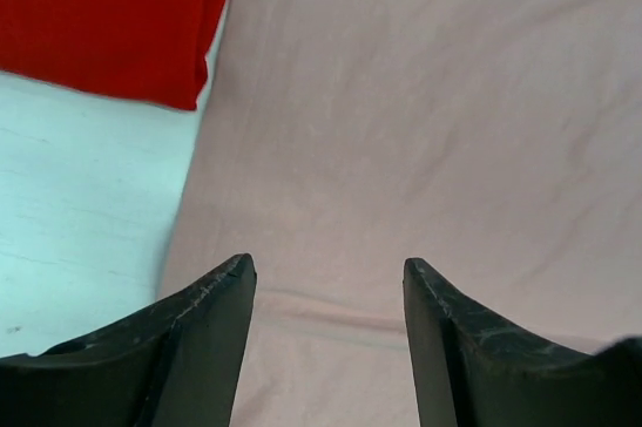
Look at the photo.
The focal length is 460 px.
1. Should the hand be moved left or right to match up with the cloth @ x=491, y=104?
Right.
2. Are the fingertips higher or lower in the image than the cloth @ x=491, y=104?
Lower.
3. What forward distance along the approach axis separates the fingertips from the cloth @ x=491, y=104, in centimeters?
17.0 cm.
